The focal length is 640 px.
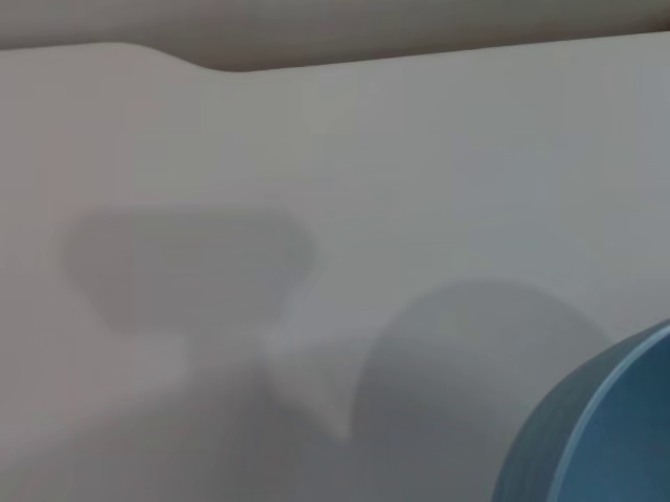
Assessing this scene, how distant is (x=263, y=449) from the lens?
0.848 feet

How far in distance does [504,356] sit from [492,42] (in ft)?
0.76

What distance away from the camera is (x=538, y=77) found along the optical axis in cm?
37.9

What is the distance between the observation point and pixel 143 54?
0.33m

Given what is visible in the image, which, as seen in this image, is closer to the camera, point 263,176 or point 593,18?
point 263,176

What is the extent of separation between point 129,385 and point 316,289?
90 mm

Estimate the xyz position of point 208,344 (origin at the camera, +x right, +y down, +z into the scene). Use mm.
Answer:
(-51, 39, 271)

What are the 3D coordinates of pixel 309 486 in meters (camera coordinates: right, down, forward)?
(-0.007, 0.093, 0.256)

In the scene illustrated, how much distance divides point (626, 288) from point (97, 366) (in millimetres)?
257

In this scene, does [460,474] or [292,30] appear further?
[292,30]

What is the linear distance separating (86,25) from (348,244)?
176mm

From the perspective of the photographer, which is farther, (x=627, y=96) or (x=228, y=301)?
(x=627, y=96)

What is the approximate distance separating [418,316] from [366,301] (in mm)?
25

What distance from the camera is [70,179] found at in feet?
0.95

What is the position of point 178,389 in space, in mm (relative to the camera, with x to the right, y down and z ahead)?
(-61, 56, 261)

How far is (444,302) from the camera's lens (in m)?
0.30

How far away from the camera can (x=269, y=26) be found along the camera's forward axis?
14.28 inches

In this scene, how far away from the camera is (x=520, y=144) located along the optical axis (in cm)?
35.4

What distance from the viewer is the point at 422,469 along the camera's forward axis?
269 millimetres

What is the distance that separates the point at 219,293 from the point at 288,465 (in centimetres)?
7.9

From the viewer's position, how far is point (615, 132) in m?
0.37
